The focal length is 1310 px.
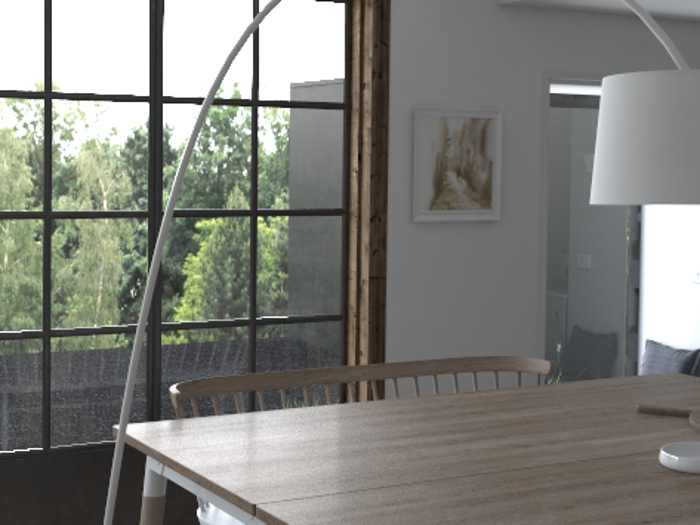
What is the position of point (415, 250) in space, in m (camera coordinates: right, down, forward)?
(0.27, -0.05, 5.37)

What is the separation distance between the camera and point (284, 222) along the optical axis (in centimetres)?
524

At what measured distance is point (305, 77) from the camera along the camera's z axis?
5233mm

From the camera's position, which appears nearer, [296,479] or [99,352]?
[296,479]

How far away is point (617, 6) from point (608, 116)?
2.77m

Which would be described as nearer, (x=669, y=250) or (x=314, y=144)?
(x=314, y=144)

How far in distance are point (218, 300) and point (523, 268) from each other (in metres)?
1.37

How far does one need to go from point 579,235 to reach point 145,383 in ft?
8.27

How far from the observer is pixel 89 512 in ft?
16.2

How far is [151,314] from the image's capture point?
4996 millimetres

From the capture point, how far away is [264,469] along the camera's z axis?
312cm

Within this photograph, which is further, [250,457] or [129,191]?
[129,191]

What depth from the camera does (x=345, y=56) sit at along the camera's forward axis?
17.4 feet

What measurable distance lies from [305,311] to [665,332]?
2.18 meters

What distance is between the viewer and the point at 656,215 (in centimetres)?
660

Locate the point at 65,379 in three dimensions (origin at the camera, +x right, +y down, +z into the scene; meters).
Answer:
(-1.04, 0.43, 4.86)

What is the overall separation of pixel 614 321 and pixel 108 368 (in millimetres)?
2853

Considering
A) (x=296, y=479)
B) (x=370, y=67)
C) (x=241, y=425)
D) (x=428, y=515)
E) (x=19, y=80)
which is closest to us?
(x=428, y=515)

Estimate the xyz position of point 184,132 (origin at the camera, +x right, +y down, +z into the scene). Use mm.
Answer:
(-633, -498, 5006)

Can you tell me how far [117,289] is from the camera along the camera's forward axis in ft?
16.2

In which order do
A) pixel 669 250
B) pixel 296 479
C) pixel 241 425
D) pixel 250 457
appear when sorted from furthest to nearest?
pixel 669 250, pixel 241 425, pixel 250 457, pixel 296 479

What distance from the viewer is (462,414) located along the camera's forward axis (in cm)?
380

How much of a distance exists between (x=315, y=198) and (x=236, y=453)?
214 cm
